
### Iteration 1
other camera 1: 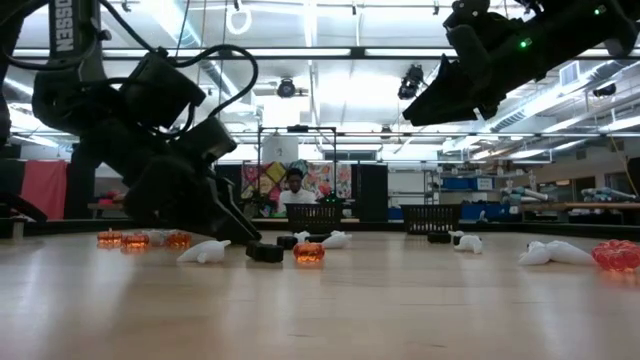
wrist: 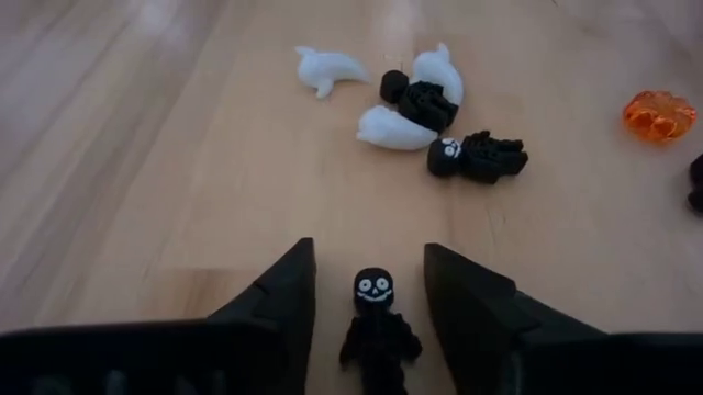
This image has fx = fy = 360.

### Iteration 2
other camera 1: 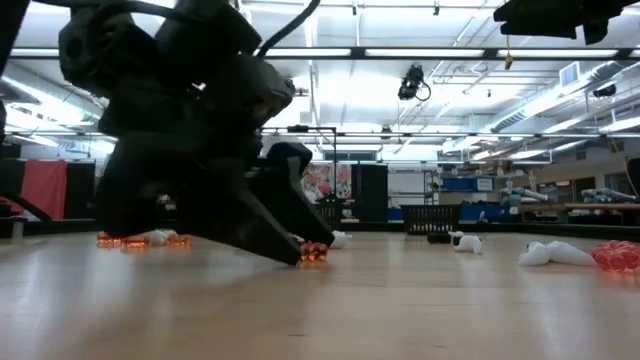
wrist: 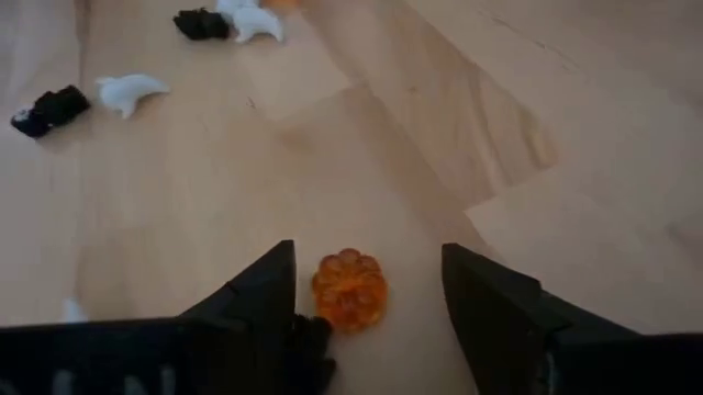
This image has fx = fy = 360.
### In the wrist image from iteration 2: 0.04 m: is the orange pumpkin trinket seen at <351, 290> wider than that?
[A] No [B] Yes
[A]

